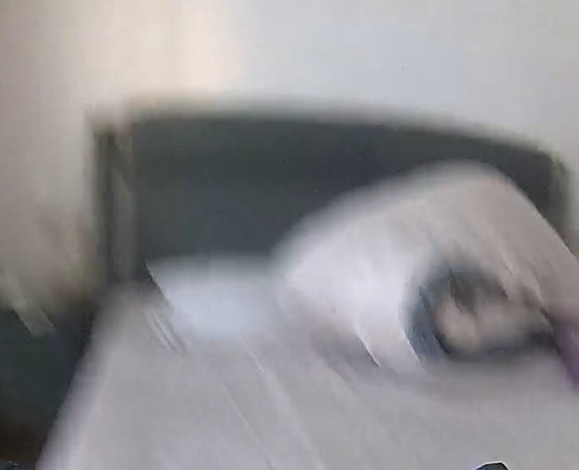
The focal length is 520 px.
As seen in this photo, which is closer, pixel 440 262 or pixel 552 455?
pixel 552 455

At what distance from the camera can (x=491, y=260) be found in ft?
3.80

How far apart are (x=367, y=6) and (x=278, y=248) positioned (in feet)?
3.96

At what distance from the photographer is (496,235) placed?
123.2 centimetres

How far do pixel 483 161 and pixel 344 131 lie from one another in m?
0.68

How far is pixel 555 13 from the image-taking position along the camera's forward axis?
2.54 metres

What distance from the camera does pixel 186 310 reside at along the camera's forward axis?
1.49m

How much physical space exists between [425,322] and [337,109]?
1.43 metres

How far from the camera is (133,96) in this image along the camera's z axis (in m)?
2.07

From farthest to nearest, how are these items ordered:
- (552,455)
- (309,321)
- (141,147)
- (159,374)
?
(141,147)
(309,321)
(159,374)
(552,455)

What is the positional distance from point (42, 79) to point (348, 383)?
5.775ft

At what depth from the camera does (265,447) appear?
73.0 cm

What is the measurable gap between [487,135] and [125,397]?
2113 mm

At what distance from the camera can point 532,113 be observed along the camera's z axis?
2.51 meters

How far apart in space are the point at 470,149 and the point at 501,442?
1759 millimetres

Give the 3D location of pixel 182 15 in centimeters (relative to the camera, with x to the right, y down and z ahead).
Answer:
(-43.0, -94.7, 209.2)

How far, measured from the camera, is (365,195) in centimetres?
215.7

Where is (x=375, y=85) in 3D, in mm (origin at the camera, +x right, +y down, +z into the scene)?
(384, -674, 2296)

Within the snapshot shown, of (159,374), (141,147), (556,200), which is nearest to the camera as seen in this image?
(159,374)

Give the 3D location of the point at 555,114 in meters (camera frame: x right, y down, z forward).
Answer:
(1.420, -0.689, 2.550)

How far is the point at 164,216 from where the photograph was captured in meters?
1.97

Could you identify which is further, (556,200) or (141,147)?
(556,200)

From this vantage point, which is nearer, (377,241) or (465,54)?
(377,241)
